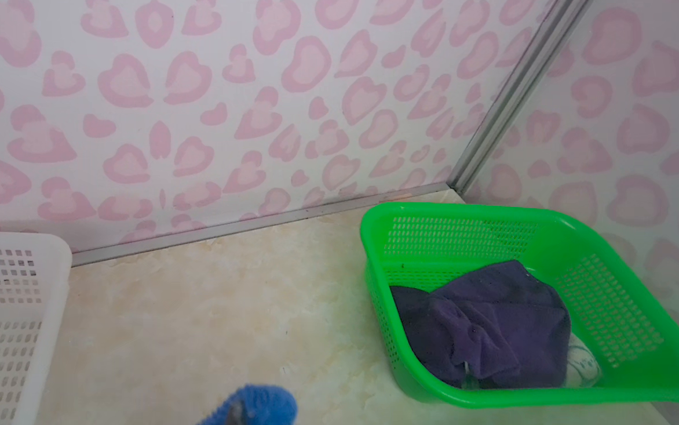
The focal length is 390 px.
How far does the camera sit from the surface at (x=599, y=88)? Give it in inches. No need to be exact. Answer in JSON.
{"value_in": 27}
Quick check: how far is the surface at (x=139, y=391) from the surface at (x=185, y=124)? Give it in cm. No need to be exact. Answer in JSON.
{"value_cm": 31}
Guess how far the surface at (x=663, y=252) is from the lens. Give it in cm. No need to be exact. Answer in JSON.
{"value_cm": 66}
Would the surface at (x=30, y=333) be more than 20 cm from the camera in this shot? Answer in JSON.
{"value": true}
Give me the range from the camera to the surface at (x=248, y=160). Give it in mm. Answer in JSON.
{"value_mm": 565}
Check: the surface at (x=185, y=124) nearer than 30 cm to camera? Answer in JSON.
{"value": false}
